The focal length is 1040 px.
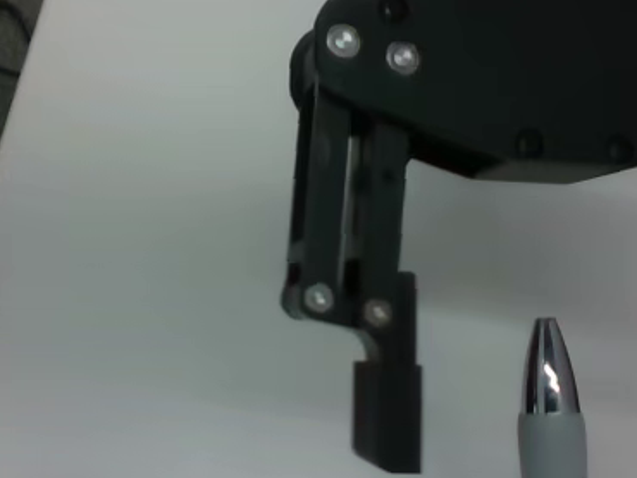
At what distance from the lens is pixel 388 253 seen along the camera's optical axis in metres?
0.164

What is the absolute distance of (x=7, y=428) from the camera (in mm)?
258

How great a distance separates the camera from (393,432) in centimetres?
16.1

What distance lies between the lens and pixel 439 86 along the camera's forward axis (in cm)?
16.3

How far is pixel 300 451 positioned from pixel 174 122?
0.318 ft

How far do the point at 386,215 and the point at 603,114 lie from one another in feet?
0.124

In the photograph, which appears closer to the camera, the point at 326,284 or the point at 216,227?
the point at 326,284

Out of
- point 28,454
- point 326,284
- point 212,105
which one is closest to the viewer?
point 326,284

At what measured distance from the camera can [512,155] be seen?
16.3 cm

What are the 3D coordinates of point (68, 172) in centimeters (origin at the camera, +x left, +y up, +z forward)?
(6.8, 1.8, 28.3)

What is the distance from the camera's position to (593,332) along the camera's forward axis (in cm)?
26.4

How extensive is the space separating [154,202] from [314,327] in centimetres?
5.6

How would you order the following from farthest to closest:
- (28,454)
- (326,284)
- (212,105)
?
(212,105) → (28,454) → (326,284)

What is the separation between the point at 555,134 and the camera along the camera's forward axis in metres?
0.164

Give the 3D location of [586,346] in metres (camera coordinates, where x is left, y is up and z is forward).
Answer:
(-0.067, -0.027, 0.263)

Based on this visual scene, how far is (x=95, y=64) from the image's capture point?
294 millimetres

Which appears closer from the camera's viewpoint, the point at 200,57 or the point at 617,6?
the point at 617,6

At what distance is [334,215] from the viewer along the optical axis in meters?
0.163

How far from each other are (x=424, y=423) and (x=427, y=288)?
0.035m

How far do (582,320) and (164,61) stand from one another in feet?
0.440

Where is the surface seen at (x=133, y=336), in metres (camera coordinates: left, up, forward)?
(0.047, -0.025, 0.266)

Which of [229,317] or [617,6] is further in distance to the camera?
[229,317]
